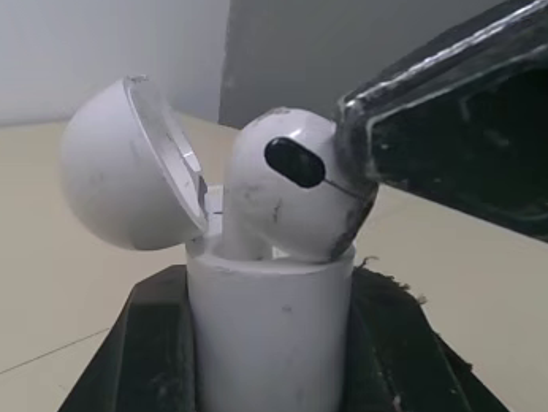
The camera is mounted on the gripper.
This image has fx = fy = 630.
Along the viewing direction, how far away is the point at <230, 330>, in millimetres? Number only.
72
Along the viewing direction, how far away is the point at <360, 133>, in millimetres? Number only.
63
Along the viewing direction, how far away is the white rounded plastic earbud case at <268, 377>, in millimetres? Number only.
72
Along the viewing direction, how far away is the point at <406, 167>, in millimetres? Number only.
63
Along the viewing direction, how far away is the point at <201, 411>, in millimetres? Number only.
77
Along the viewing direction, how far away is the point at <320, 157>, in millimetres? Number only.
69
